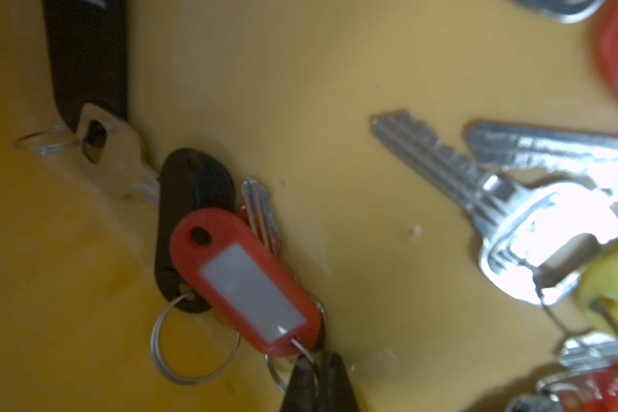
> Depth estimate for the red-tagged key at 227,266, please. No need to be exact.
8 centimetres
> Please report the distance between the lens and the silver key at 526,223. No need to be exact.
7 centimetres
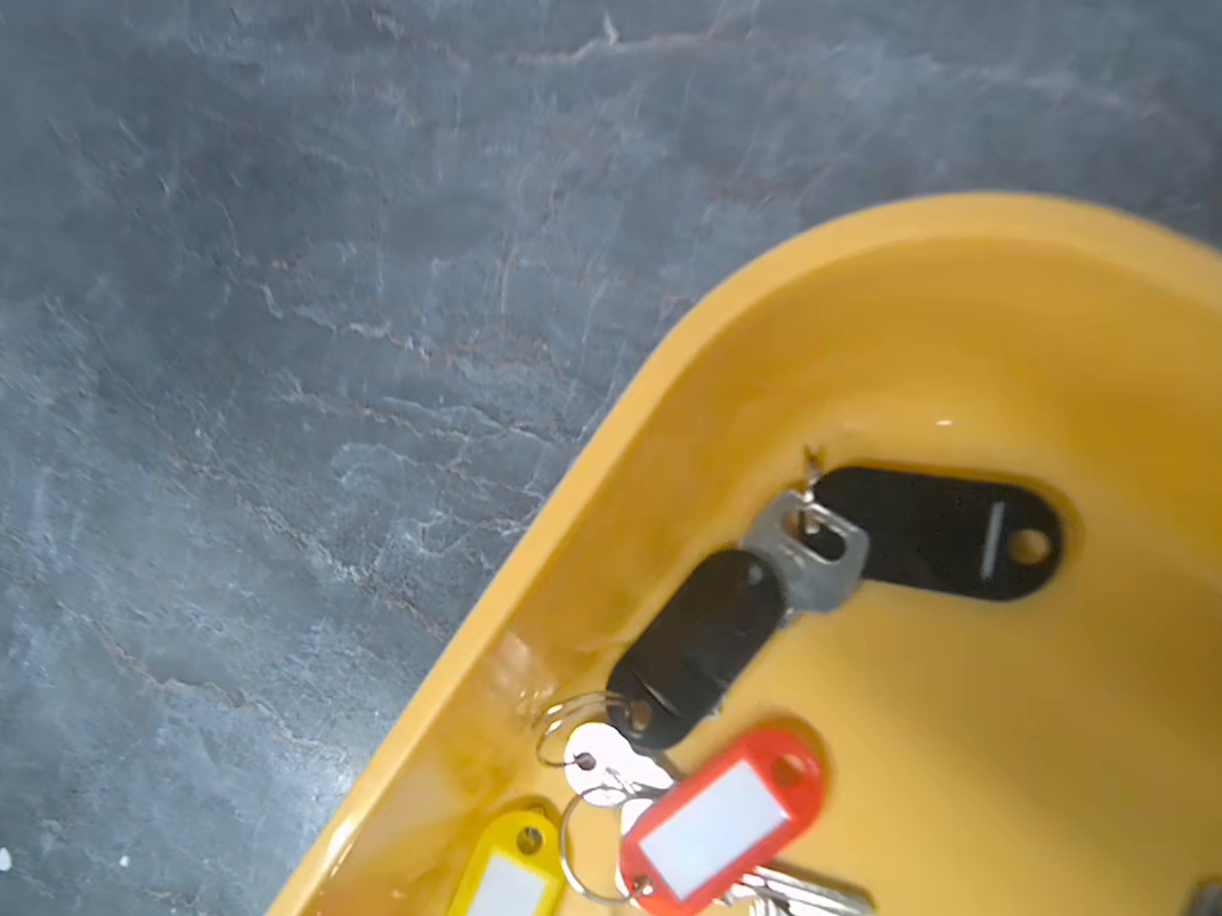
> Depth estimate for the yellow tag at 502,906, please. No need to be exact.
18 centimetres
> Please report the distance between the lens and the red-tagged key at 738,811. No need to be exact.
17 centimetres
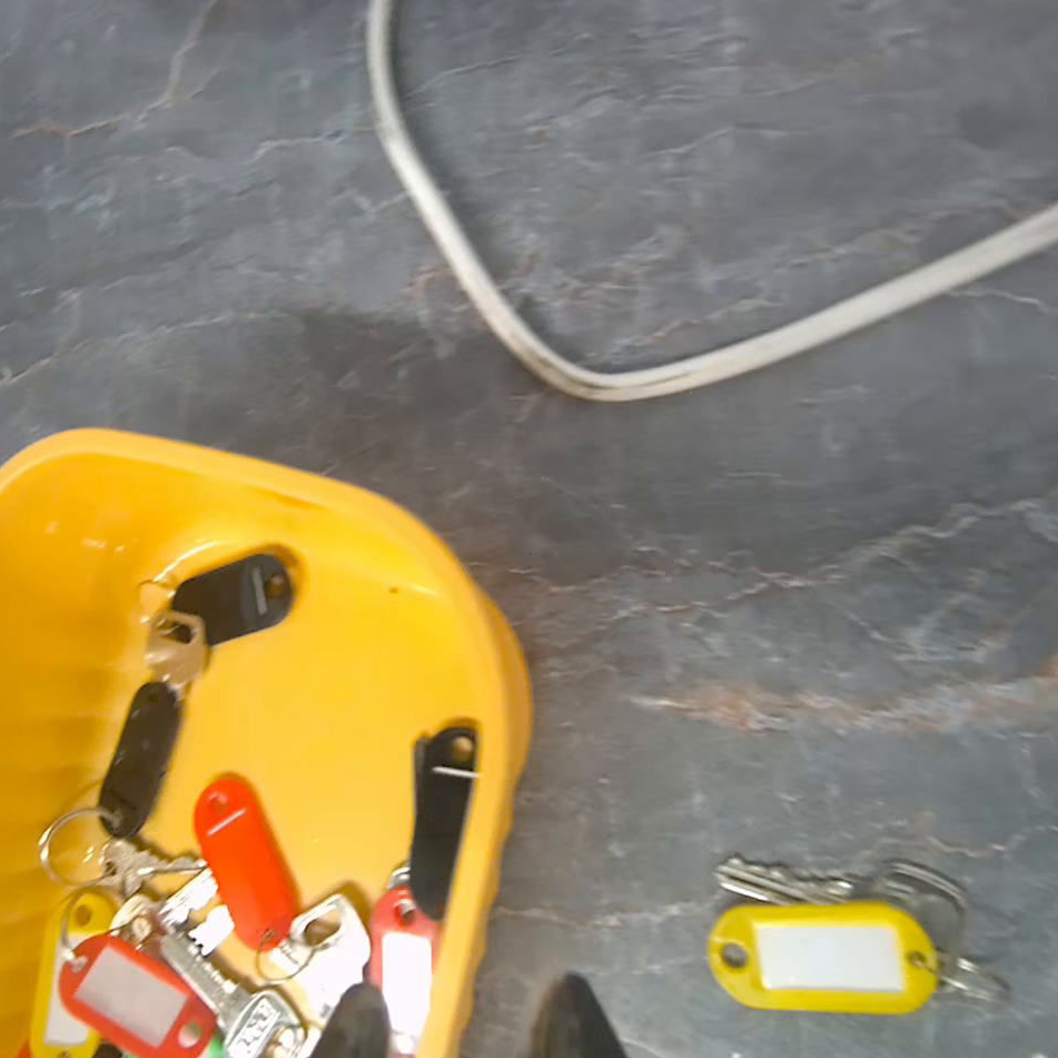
> Depth estimate for the yellow key at 794,956, please. No need to be exact.
18 centimetres
> Please report the distance between the lens and the red key at 120,988. No need to be exact.
23 centimetres
